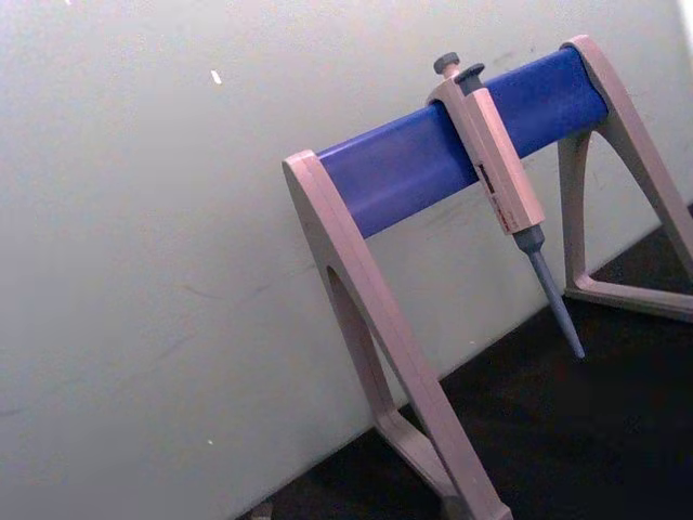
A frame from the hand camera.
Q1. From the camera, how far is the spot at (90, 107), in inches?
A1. 12.4

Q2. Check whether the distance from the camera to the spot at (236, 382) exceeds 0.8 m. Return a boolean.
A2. False

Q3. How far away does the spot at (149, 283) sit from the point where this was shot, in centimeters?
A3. 36.0

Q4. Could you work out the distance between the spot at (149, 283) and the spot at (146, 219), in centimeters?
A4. 5.5

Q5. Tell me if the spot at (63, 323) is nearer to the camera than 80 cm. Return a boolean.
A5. True

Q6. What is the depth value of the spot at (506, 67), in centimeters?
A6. 41.7

